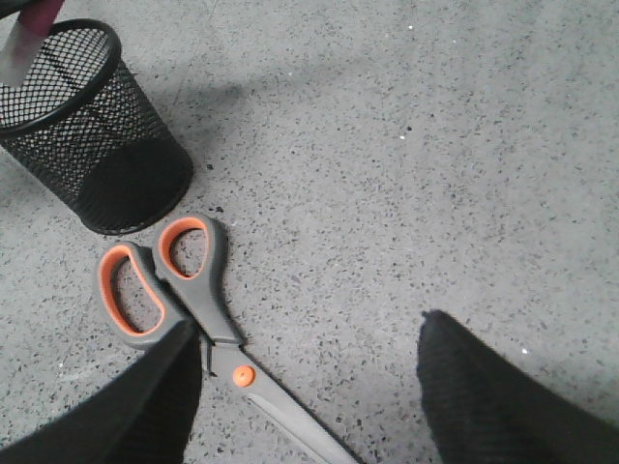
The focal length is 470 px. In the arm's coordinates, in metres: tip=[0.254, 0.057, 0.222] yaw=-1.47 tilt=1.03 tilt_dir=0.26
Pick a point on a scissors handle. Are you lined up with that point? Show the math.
Scissors handle: at (126, 250)
Spot straight below the gripper: (385, 446)
Gap right in the image ≈ -0.136 m
Gap up in the image ≈ 0.112 m
Image right, in the arm's axes = (cos(yaw), sin(yaw)) = (cos(-1.47), sin(-1.47)) = (0.101, -0.995)
Image up, in the arm's axes = (-sin(yaw), cos(yaw)) = (0.995, 0.101)
Move = gap right · image right + gap up · image up = -0.136 · (0.101, -0.995) + 0.112 · (0.995, 0.101) = (0.098, 0.147) m
Goal = tip + move = (0.254, 0.057) + (0.098, 0.147) = (0.352, 0.204) m
Length of the move = √(0.098² + 0.147²) = 0.177 m
Lined up (within 0.02 m)? 0.177 ≥ 0.02, so no
